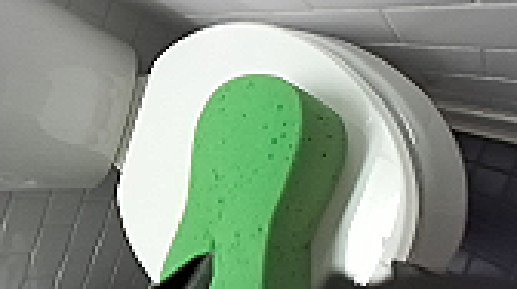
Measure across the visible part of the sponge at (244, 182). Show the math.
True span ≈ 11.0 cm
Opposite edges: (191, 169), (323, 202)
Span in the image = sqrt((323 - 191)^2 + (202 - 169)^2) = 136 px
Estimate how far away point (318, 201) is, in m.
0.20
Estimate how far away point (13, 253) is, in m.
0.68
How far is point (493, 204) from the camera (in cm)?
48.0
